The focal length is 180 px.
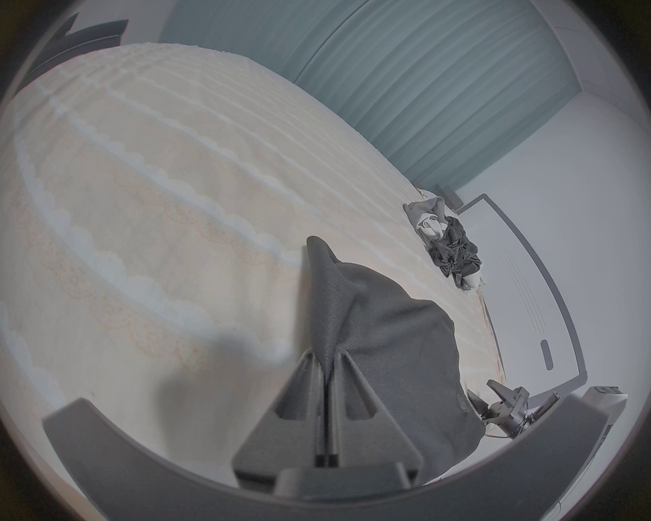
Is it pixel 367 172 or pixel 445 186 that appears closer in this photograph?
pixel 367 172

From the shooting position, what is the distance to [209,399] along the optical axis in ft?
0.209

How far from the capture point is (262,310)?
0.109 metres

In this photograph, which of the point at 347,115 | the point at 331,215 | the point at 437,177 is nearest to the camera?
the point at 331,215

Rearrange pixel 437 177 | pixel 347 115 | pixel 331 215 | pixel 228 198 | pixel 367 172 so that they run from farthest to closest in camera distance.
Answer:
pixel 437 177 > pixel 347 115 > pixel 367 172 > pixel 331 215 > pixel 228 198

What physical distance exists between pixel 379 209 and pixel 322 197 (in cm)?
17.8

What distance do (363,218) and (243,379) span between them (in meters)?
0.260

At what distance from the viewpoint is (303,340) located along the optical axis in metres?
0.116

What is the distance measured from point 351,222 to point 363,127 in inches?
55.99

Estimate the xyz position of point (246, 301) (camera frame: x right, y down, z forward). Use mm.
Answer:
(-50, 26, 105)

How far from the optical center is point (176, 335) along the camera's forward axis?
0.070 metres

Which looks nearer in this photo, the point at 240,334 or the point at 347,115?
the point at 240,334

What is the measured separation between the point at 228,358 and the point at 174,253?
71mm

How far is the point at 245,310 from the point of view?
102mm

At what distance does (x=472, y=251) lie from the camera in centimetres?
53.3

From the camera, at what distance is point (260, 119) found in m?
0.243

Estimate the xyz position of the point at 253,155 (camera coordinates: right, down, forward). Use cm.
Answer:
(-8.4, -12.5, 18.2)

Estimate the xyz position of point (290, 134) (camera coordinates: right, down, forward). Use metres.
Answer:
(-0.063, -0.232, 0.278)

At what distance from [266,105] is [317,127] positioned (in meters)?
0.166

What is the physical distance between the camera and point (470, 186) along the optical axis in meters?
1.288

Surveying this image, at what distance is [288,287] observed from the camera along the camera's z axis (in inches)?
5.12

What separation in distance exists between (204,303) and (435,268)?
1.646ft

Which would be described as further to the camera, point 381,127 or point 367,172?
point 381,127
